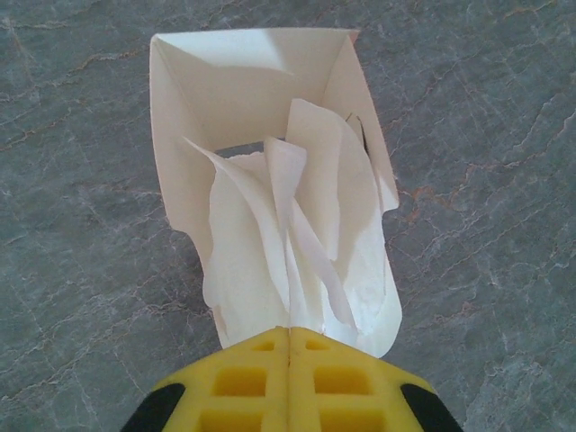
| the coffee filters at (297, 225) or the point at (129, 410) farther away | The point at (129, 410) |
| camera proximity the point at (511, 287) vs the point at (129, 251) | The point at (129, 251) |
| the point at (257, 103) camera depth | 4.6 inches |
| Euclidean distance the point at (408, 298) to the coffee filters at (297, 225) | 6.0 inches |
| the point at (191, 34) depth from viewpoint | 3.6 inches |
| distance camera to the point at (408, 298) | 9.0 inches |
